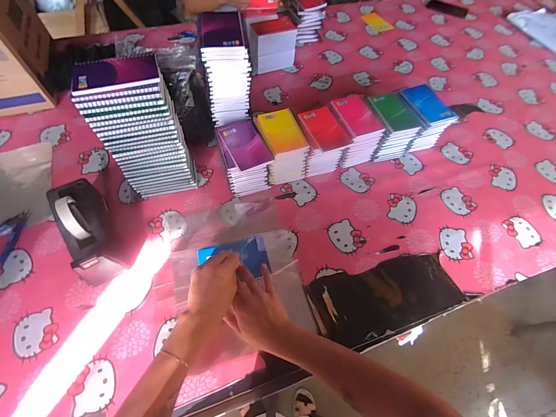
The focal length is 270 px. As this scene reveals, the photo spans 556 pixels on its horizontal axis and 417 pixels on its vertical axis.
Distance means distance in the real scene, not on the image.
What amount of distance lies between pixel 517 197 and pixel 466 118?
29.8cm

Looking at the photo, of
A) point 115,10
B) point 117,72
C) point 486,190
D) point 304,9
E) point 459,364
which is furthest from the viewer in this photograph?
point 115,10

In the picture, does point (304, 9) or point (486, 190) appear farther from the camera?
point (304, 9)

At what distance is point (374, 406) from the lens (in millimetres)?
367

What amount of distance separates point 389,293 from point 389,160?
373 mm

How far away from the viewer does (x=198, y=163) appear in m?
0.727

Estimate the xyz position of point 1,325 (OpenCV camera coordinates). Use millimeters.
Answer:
(-516, 220, 506)

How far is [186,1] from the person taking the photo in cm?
103.0

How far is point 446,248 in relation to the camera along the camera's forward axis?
2.068 feet

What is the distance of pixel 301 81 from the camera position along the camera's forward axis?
0.920 m

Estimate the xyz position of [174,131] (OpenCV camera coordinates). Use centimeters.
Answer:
(-19.9, -14.8, 52.1)

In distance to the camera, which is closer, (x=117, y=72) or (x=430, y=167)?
(x=117, y=72)

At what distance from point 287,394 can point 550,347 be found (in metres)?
1.292

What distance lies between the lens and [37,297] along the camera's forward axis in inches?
21.09

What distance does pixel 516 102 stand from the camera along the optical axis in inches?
36.22

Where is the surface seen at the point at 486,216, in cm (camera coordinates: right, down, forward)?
(52.3, 2.0, 68.0)

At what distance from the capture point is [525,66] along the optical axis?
1.017 metres

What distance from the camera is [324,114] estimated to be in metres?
0.667

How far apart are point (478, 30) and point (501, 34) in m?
0.091

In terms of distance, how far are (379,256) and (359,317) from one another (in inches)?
5.78

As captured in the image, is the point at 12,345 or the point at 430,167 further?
the point at 430,167

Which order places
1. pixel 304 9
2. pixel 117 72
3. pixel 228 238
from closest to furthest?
pixel 117 72
pixel 228 238
pixel 304 9

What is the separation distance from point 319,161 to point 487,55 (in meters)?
0.920
